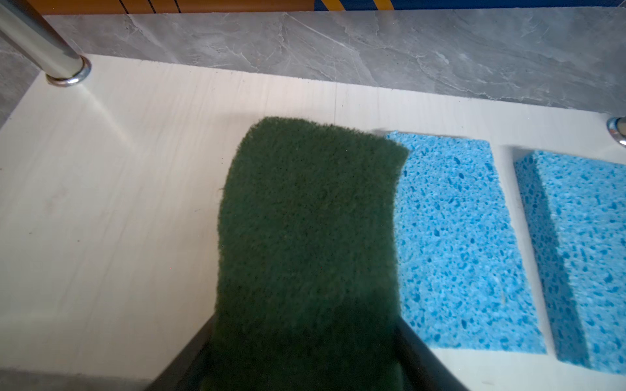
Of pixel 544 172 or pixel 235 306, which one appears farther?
pixel 544 172

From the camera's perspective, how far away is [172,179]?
0.481ft

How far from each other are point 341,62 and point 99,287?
0.312 meters

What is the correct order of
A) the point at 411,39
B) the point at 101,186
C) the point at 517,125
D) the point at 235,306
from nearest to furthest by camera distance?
the point at 235,306, the point at 101,186, the point at 517,125, the point at 411,39

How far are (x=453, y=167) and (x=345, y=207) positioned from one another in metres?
0.107

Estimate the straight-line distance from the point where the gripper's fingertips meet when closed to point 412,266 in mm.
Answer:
67

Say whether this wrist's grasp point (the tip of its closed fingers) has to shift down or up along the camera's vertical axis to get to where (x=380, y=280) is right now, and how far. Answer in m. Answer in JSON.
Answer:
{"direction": "up", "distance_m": 0.021}

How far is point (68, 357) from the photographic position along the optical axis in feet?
0.361

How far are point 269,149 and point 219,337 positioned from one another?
67mm

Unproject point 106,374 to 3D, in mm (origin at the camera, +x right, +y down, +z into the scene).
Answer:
(-99, 85, 109)

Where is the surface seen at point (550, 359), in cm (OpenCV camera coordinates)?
(13.6, 8.7, 12.2)

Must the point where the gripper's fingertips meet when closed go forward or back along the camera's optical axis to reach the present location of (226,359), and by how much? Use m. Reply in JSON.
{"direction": "back", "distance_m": 0.024}

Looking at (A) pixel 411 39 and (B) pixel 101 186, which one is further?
(A) pixel 411 39

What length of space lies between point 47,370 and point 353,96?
24.0 cm

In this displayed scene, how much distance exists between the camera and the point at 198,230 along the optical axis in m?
0.136

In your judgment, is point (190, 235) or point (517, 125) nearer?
point (190, 235)

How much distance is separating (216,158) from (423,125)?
0.160 meters

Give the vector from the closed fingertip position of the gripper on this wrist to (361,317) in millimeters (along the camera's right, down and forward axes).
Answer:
(20, -11, -20)

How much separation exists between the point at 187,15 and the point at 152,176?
27.6cm

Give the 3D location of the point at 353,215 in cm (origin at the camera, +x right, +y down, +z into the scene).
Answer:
(1.8, 0.8, 8.3)

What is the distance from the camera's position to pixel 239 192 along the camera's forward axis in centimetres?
8.5

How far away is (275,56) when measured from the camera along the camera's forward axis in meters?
0.284

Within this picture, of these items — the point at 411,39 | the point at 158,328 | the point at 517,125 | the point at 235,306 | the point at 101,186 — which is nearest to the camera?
the point at 235,306

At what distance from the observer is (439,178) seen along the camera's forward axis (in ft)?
0.468

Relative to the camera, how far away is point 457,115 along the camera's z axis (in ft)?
0.592

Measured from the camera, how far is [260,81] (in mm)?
181

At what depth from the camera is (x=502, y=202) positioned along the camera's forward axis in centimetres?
13.9
